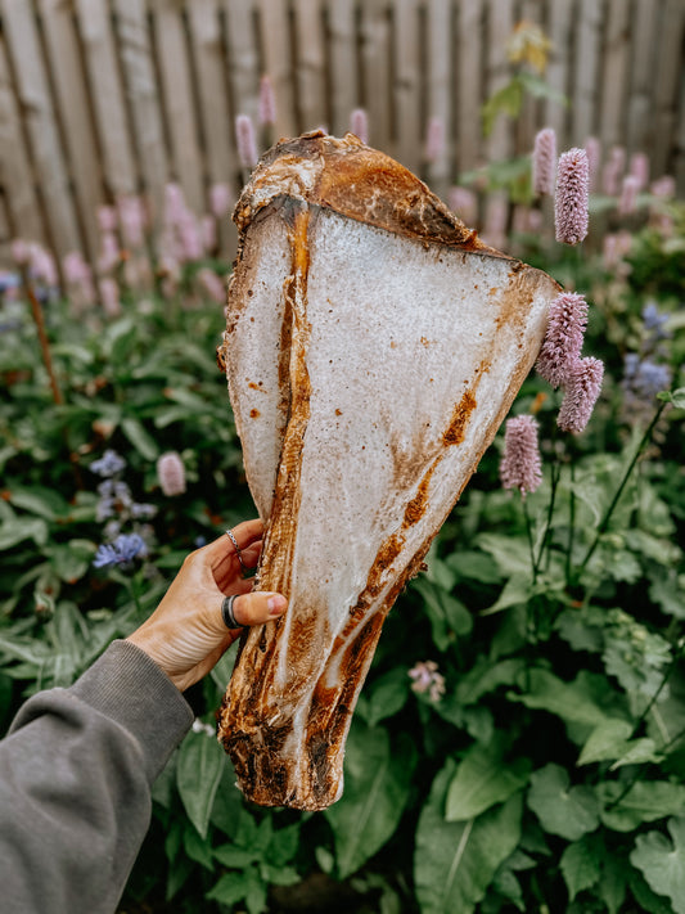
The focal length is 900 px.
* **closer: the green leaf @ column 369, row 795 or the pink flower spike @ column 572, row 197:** the pink flower spike
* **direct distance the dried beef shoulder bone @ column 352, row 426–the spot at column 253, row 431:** 0.066 meters
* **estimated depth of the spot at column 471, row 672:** 0.794 meters
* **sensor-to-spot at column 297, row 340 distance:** 0.560 meters
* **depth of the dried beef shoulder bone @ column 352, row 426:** 0.576 meters
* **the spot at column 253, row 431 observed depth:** 0.588 meters
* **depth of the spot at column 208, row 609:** 0.582 meters
